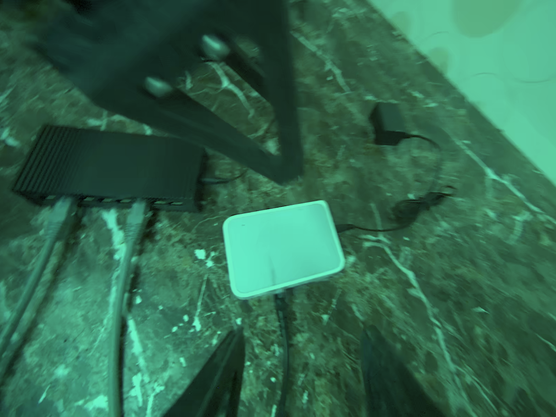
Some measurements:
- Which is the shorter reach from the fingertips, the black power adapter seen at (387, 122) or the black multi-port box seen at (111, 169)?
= black multi-port box
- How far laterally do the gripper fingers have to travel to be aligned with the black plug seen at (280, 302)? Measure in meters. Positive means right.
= -0.020
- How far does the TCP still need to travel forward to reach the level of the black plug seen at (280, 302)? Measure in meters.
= 0.094
